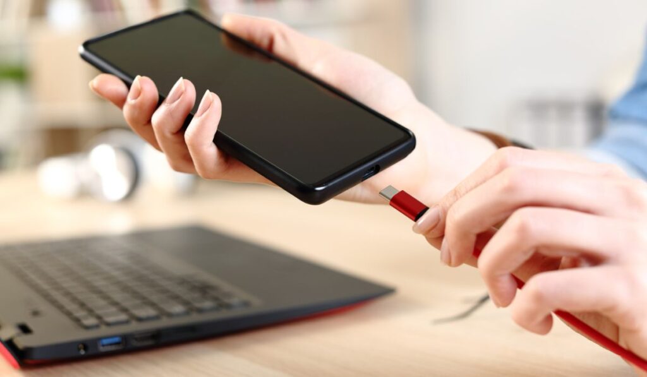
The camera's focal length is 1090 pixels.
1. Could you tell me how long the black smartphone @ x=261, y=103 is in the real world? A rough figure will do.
14 centimeters
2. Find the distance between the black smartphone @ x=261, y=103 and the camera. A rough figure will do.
51 centimeters
